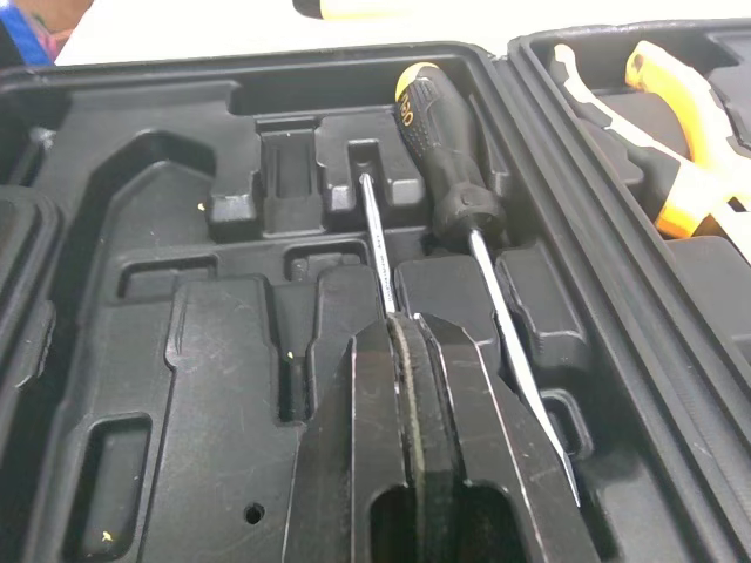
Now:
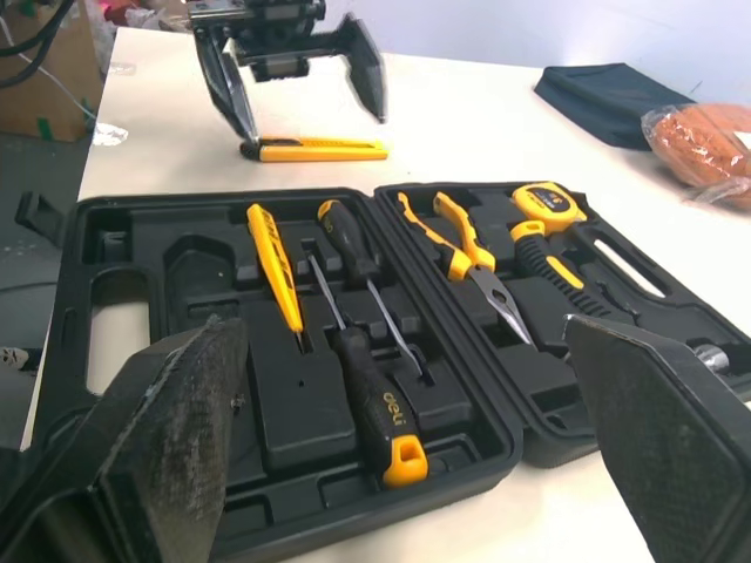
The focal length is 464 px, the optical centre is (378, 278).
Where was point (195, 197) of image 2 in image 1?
[179, 66]
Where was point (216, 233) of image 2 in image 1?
[201, 131]
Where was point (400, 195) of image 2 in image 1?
[560, 49]
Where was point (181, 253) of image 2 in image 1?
[144, 167]
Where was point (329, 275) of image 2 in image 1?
[394, 214]
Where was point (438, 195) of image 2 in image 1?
[639, 48]
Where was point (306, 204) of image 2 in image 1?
[378, 75]
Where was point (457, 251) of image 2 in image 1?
[684, 165]
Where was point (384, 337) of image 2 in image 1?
[493, 374]
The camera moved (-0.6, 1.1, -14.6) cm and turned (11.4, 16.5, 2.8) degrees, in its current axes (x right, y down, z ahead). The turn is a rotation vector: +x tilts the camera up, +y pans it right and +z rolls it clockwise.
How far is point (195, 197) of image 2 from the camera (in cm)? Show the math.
Same point in image 1: (179, 66)
Lens distortion: small
Corrected for the turn = (179, 66) rotated by (-11.4, -16.5, -2.8) degrees = (6, 156)
Shift in x = 6 - 195 = -189 px
Pixels from centre = 6 - 378 = -372 px
Depth = (focal length · move right - pixels from centre · move ahead) / shift = (464 · (-0.6) - (-372) · (-14.6)) / (-189) = (-278.4 - 5431.2) / (-189) = -5709.6 / (-189) = 30.2 cm
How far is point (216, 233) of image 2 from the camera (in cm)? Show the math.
Same point in image 1: (201, 131)
Lens distortion: small
Corrected for the turn = (201, 131) rotated by (-11.4, -16.5, -2.8) degrees = (30, 225)
Shift in x = 30 - 216 = -186 px
Pixels from centre = 30 - 378 = -348 px
Depth = (focal length · move right - pixels from centre · move ahead) / shift = (464 · (-0.6) - (-348) · (-14.6)) / (-186) = (-278.4 - 5080.8) / (-186) = -5359.2 / (-186) = 28.8 cm
